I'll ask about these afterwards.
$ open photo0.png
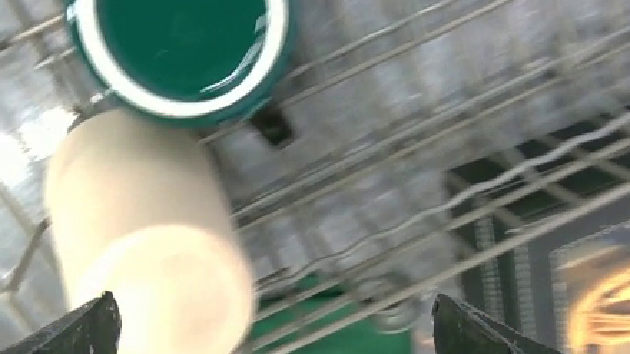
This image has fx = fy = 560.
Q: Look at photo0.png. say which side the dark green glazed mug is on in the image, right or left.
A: left
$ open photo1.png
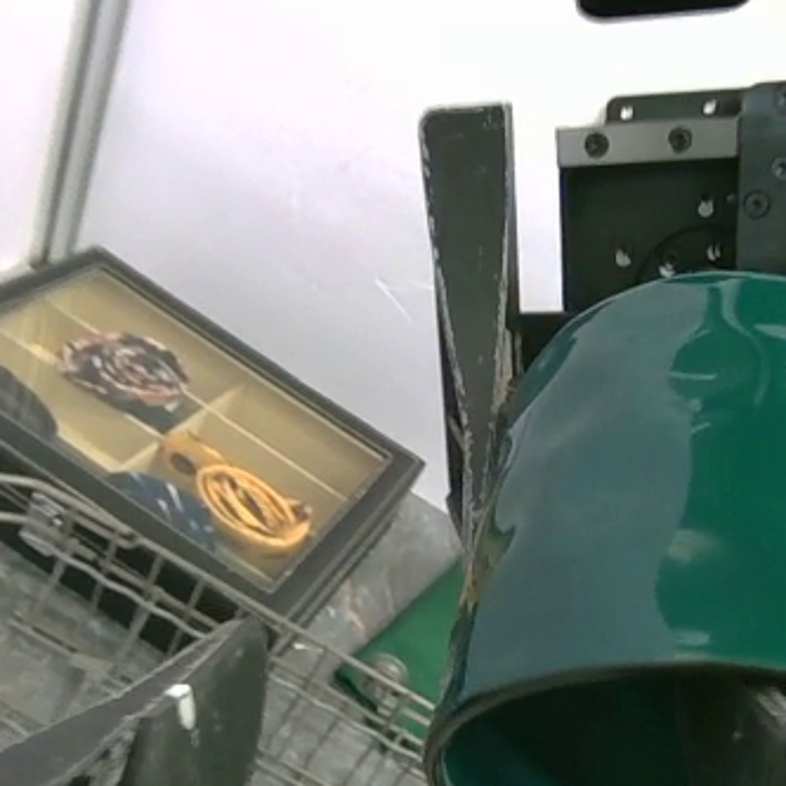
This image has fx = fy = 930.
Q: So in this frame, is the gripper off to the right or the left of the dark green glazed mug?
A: left
